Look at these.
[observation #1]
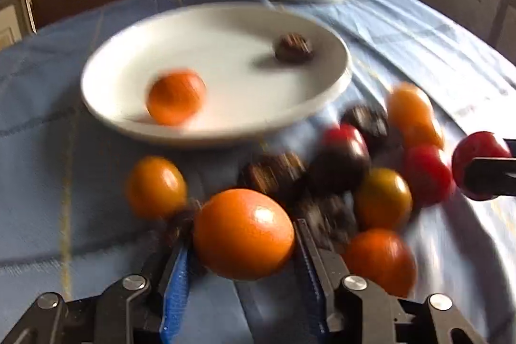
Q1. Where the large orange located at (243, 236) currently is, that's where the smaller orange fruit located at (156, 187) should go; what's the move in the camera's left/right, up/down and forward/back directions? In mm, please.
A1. right 49 millimeters, down 9 millimeters and back 64 millimeters

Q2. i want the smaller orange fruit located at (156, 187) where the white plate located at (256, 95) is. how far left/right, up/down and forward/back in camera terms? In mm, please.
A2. right 60 millimeters, up 71 millimeters and forward 94 millimeters

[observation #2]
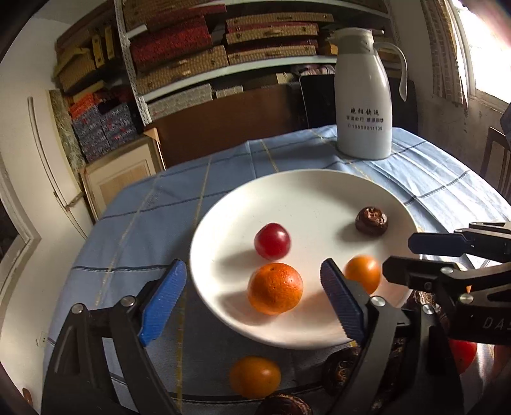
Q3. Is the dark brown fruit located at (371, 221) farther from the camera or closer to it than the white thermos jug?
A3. closer

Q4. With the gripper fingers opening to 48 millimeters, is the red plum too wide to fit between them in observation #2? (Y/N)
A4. N

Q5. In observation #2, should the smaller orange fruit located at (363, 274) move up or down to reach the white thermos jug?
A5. up

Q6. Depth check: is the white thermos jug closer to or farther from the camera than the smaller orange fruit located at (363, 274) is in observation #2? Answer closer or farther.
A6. farther

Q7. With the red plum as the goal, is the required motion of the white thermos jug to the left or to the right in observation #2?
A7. left

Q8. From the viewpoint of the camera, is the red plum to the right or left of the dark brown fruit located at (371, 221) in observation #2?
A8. left

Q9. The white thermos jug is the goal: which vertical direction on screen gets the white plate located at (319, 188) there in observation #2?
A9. up

